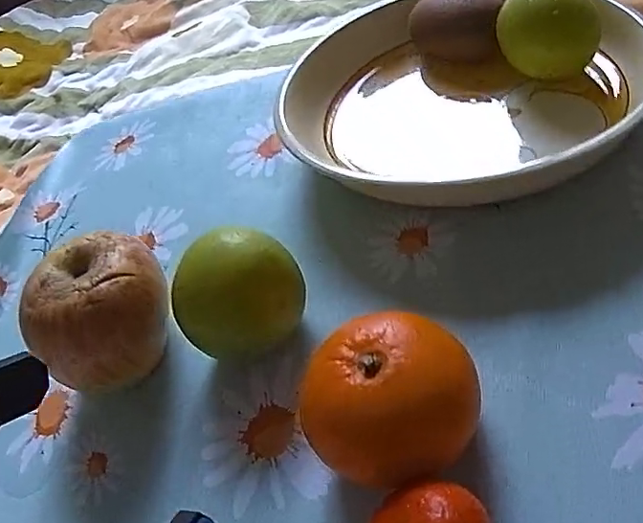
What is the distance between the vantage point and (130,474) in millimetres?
230

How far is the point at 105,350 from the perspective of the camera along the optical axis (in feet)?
0.734

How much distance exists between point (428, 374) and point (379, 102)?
0.198m

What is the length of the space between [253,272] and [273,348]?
0.142 feet

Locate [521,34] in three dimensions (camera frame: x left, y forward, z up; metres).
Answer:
(-0.092, 0.265, 0.116)

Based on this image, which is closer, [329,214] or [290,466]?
[290,466]

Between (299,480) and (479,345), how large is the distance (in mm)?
83

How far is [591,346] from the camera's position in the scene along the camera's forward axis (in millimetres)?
192

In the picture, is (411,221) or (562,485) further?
(411,221)

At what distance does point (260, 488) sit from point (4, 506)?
0.152m

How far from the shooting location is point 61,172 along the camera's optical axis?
1.412ft

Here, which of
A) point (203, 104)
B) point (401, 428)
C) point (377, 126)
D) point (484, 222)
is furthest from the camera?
point (203, 104)

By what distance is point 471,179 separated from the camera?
0.708 ft

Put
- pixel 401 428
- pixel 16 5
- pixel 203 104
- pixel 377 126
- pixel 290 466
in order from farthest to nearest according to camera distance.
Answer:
pixel 16 5 → pixel 203 104 → pixel 377 126 → pixel 290 466 → pixel 401 428

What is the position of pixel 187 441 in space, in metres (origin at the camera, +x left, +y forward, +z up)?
(0.057, 0.230, -0.070)

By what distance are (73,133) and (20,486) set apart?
83.1cm

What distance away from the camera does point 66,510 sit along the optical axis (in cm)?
23.1

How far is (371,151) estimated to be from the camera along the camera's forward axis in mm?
294

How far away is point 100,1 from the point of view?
132.2 cm

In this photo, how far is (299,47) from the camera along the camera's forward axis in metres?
0.833

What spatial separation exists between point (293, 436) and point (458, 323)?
0.076 m

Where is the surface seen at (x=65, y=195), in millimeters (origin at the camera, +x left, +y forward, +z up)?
(193, 408, 53)
